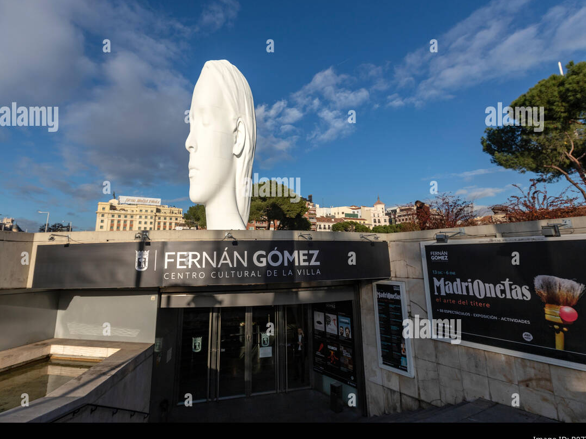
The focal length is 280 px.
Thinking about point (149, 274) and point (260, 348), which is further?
point (260, 348)

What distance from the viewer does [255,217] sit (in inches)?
1532

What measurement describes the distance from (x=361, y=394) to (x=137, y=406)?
6603 mm

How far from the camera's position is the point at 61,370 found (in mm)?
6026

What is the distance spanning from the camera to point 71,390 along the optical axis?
4.19m

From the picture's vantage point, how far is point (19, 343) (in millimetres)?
6567

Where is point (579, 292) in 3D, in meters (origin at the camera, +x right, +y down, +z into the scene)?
(5.26, 1.33, 5.73)

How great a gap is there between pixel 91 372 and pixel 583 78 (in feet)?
72.9

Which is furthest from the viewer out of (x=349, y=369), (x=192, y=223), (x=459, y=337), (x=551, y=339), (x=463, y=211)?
(x=192, y=223)

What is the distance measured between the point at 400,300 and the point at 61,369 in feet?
28.7

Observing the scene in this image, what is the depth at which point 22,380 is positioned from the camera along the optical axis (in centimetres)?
542

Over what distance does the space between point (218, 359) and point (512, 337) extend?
28.5 ft

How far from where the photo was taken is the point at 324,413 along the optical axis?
950cm

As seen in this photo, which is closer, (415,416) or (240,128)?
(415,416)

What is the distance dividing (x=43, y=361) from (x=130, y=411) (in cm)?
278

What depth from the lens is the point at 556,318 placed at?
5.97 m

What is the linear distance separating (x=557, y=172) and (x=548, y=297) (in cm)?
1644

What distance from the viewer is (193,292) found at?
26.0 feet

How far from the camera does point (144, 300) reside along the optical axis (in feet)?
24.4

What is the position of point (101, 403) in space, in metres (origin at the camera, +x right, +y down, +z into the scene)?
(-3.30, 3.16, 4.67)

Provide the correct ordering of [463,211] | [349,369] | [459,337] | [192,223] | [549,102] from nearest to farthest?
[459,337], [349,369], [463,211], [549,102], [192,223]

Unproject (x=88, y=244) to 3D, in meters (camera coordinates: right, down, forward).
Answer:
(-4.91, 0.59, 6.40)
